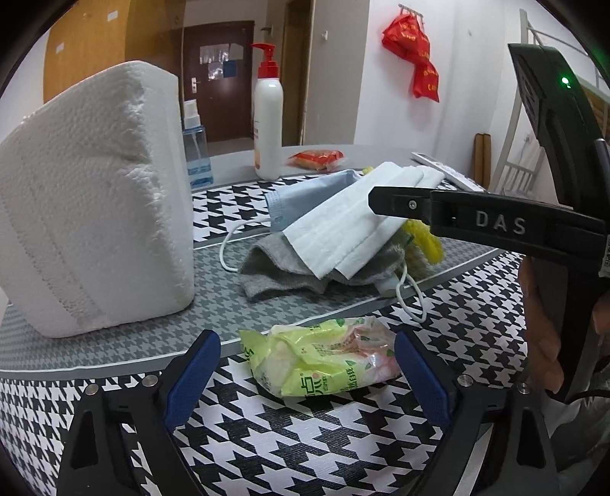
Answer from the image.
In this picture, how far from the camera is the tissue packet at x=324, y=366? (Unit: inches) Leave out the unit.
4.0
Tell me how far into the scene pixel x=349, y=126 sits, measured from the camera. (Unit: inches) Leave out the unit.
49.1
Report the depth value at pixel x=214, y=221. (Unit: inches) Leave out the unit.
9.3
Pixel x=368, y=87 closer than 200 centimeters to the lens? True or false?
true
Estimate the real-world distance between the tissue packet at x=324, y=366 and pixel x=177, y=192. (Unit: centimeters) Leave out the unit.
16.0
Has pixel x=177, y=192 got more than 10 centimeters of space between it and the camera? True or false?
true
